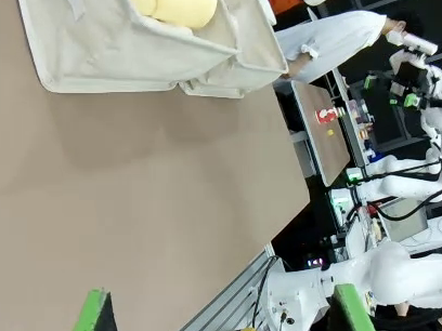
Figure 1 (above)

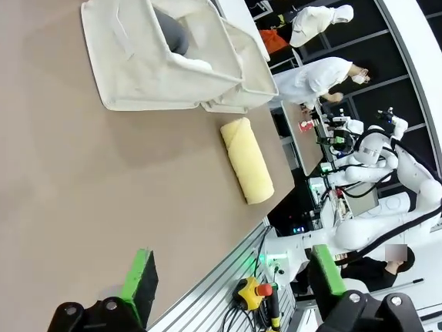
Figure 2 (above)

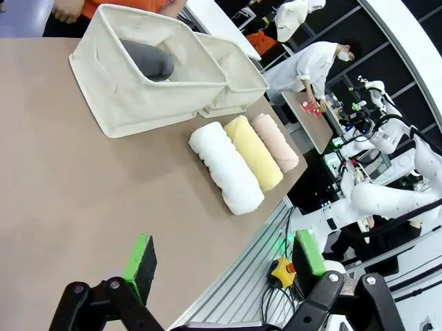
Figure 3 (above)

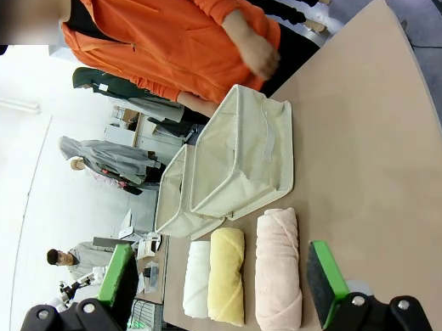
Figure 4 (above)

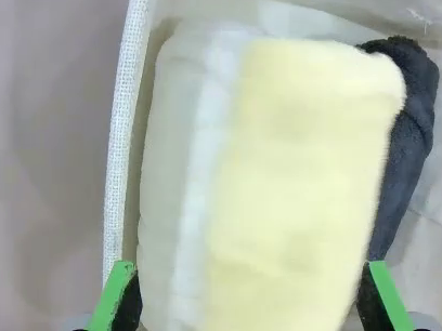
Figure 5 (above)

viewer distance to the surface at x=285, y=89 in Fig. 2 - 81 in
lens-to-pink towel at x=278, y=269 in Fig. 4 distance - 19 in
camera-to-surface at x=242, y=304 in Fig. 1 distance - 36 in
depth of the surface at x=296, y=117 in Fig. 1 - 85 in
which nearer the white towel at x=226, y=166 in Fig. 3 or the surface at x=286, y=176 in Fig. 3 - the white towel at x=226, y=166 in Fig. 3
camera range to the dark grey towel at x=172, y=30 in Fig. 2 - 20 in
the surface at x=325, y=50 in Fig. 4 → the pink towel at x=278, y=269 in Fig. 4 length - 17 in
